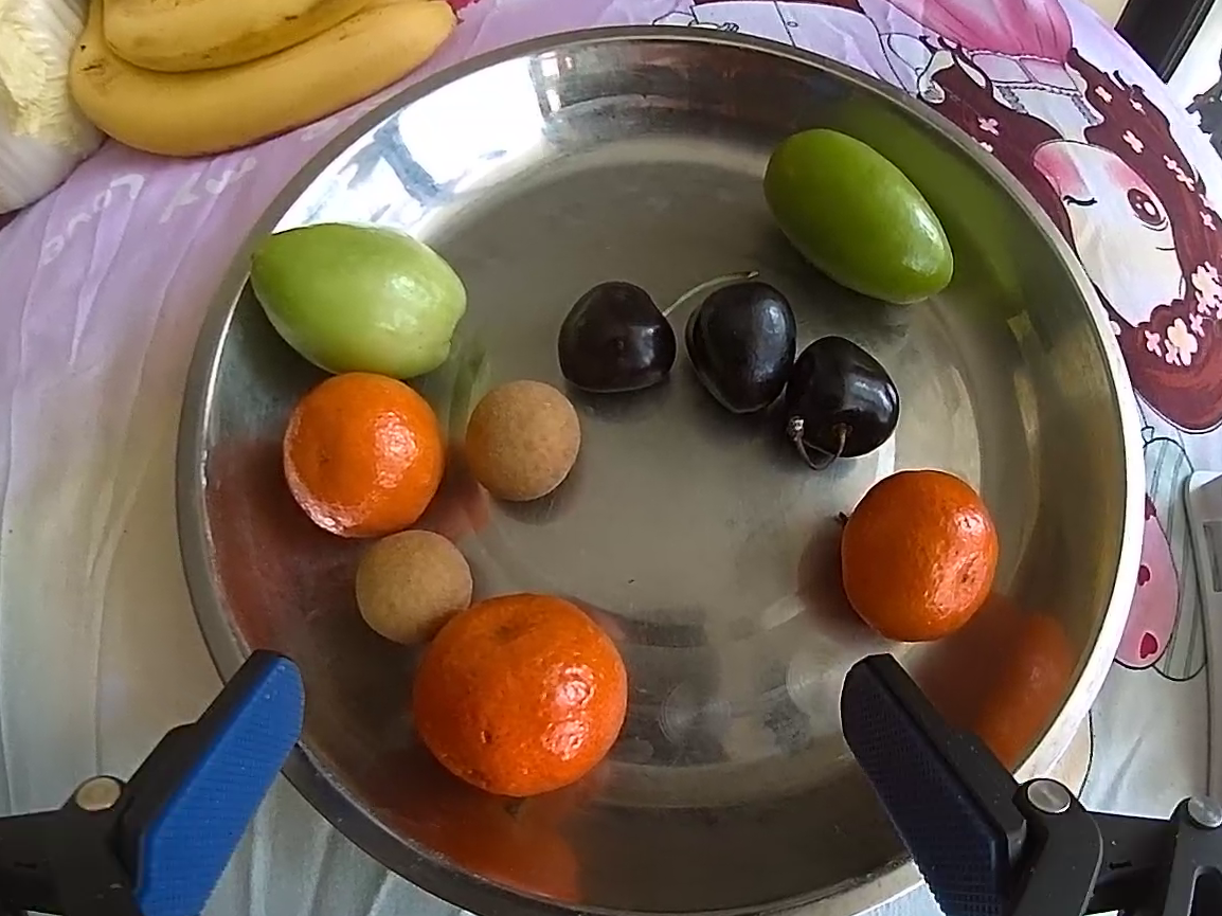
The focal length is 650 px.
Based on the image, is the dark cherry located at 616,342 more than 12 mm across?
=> Yes
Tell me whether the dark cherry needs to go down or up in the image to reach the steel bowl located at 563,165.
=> Up
